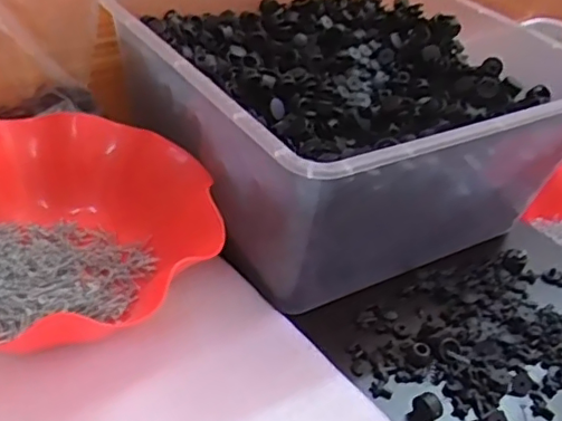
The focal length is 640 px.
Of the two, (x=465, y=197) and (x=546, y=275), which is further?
(x=546, y=275)

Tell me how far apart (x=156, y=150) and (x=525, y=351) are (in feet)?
0.971

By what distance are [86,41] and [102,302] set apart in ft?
0.772

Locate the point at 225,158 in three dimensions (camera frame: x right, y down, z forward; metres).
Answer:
(-0.038, -0.035, 0.428)

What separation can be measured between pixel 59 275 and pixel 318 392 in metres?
0.189

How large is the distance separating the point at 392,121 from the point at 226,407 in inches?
10.68

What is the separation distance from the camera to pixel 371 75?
22.41 inches

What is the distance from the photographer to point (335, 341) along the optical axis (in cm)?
43.6

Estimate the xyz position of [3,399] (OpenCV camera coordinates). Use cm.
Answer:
(-15.9, 10.8, 34.9)

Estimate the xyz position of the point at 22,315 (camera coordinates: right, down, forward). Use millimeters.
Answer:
(-161, 65, 383)

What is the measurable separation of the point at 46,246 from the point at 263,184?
16.8cm

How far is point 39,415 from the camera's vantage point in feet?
1.124

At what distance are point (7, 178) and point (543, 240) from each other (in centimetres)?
42.5

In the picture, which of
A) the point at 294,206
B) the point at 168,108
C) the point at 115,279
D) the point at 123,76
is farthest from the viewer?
the point at 123,76

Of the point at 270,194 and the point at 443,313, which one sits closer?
the point at 270,194

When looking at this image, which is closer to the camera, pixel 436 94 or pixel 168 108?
pixel 168 108

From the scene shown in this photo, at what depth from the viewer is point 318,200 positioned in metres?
0.374

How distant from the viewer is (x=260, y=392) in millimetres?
380

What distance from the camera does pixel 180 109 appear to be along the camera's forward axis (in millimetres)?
462

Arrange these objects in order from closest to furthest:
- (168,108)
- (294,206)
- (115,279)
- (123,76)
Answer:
(294,206) < (115,279) < (168,108) < (123,76)

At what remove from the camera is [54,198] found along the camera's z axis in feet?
1.564

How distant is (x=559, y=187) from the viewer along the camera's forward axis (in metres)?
0.737

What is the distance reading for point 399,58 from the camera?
0.581 meters
